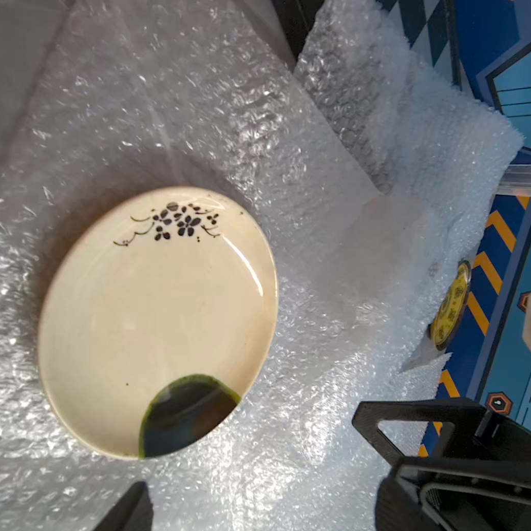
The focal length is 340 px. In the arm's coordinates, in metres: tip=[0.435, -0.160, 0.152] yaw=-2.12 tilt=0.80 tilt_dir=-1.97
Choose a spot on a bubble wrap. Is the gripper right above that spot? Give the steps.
Bubble wrap: pixel (166, 99)
Spot straight below the gripper: (88, 341)
Error right in the picture ≈ 0.058 m
Error up in the picture ≈ 0.110 m
Picture right, in the arm's axes = (cos(yaw), sin(yaw)) = (cos(-2.12), sin(-2.12)) = (-0.522, -0.853)
Picture up, in the arm's axes = (-sin(yaw), cos(yaw)) = (0.853, -0.522)
Move = error right × picture right + error up × picture up = 0.058 × (-0.522, -0.853) + 0.110 × (0.853, -0.522) = (0.064, -0.107) m
Goal = tip + move = (0.435, -0.160) + (0.064, -0.107) = (0.499, -0.267) m
Length of the move = √(0.064² + (-0.107)²) = 0.125 m
Lined up (within 0.02 m)? 0.125 ≥ 0.02, so no
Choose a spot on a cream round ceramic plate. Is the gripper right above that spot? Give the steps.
Cream round ceramic plate: pixel (159, 311)
Spot straight below the gripper: (88, 341)
Error right in the picture ≈ 0.043 m
Error up in the picture ≈ 0.003 m
Picture right, in the arm's axes = (cos(yaw), sin(yaw)) = (cos(-2.12), sin(-2.12)) = (-0.522, -0.853)
Picture up, in the arm's axes = (-sin(yaw), cos(yaw)) = (0.853, -0.522)
Move = error right × picture right + error up × picture up = 0.043 × (-0.522, -0.853) + 0.003 × (0.853, -0.522) = (-0.020, -0.038) m
Goal = tip + move = (0.435, -0.160) + (-0.020, -0.038) = (0.415, -0.198) m
Length of the move = √((-0.020)² + (-0.038)²) = 0.043 m
Lined up (within 0.02 m)? 0.043 ≥ 0.02, so no
